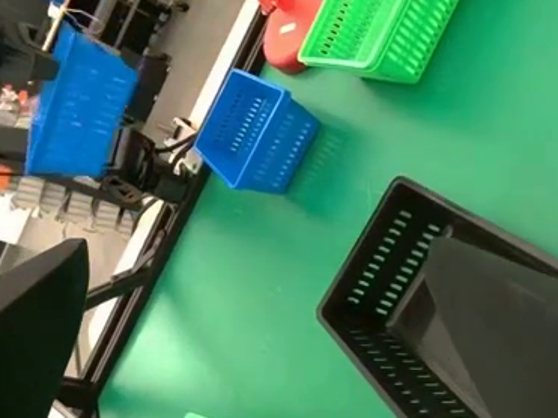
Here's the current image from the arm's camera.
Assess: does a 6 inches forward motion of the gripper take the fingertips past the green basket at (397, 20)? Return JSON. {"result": false}
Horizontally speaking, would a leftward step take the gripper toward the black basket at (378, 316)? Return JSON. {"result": false}
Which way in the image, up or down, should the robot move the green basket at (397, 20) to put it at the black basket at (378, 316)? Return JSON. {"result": "down"}
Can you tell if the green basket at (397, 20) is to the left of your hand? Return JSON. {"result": false}
